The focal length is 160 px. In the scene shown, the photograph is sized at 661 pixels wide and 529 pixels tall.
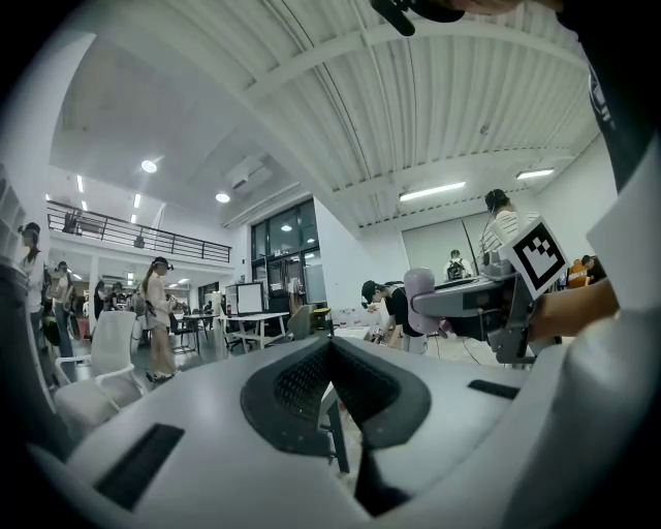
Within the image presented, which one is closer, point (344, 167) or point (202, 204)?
point (344, 167)

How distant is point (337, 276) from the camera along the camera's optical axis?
14.431 ft

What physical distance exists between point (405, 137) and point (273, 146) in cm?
154.0

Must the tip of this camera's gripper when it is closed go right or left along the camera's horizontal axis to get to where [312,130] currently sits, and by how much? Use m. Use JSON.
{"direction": "left", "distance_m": 0.177}

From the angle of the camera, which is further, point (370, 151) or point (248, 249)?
point (248, 249)

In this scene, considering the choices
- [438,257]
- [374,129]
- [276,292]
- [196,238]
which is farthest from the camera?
[196,238]

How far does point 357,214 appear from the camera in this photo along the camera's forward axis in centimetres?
349.0

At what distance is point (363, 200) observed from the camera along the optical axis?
2.941 metres

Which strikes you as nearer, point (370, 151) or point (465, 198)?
point (370, 151)

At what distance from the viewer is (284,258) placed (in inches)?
225.18

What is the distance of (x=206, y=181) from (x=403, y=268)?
7223 millimetres

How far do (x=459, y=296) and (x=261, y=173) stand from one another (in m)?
6.073

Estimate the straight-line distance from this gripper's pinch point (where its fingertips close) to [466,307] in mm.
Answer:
138

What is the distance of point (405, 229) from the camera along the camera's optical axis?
3.853 metres

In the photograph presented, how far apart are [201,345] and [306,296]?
10.853 feet

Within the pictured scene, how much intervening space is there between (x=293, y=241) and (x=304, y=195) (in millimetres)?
1701

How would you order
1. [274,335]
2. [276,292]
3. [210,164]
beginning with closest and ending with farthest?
[274,335]
[276,292]
[210,164]

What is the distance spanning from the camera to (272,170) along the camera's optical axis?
4.938 m

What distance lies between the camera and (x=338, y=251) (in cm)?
447.8

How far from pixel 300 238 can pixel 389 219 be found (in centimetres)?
315.4

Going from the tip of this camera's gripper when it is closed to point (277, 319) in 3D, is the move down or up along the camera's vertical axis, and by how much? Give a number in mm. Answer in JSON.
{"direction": "down", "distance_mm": 979}

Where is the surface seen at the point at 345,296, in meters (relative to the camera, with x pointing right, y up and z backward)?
(0.477, -0.942, -4.226)

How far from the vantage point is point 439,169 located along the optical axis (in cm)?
197.7

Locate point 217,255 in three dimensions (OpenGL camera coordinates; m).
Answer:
(-4.808, 0.273, -5.942)

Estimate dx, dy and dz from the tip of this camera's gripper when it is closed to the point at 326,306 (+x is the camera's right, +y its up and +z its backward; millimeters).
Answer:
(-49, -1310, -4556)

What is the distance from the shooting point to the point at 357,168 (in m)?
2.051

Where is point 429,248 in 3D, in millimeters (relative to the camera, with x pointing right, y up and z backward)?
(2618, 351, -3625)
